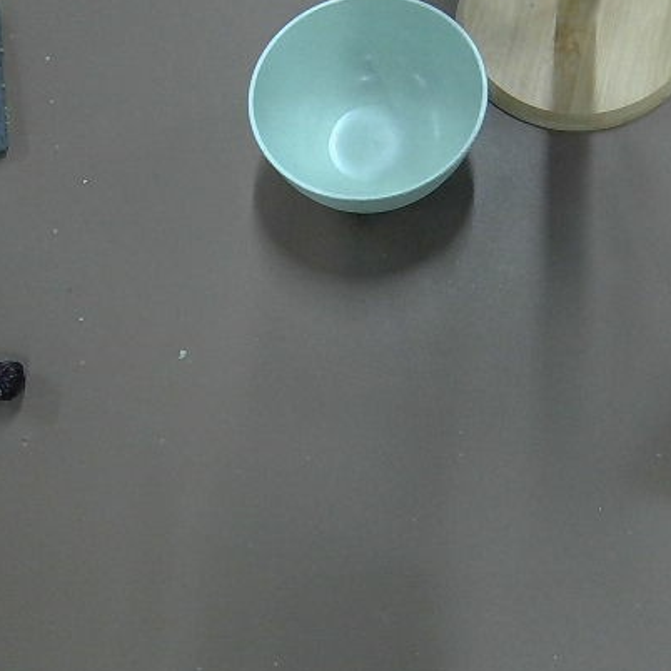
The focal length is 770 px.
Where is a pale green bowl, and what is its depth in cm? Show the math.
Pixel: (369, 87)
Edges: (288, 179), (450, 17)
Size in pixels = √((450 - 288)² + (179 - 17)²) = 229 px
Real size ≈ 13.0 cm
Distance from the camera = focal length × real size / size in pixels = 770 × 13.0 / 229 = 43.7 cm
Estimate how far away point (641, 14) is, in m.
0.479
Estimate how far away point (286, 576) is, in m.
0.421
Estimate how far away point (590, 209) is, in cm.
46.0
